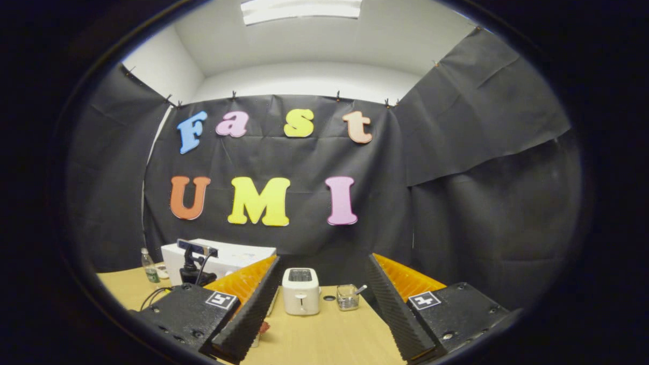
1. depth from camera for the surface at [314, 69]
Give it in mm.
1551 millimeters
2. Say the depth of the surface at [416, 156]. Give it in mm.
918 millimeters
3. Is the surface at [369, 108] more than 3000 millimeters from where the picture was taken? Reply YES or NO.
NO
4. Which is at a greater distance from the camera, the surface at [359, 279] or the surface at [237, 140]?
the surface at [237, 140]
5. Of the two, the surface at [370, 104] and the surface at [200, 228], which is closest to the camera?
the surface at [200, 228]
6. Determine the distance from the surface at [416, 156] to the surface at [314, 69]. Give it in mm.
1563 millimeters
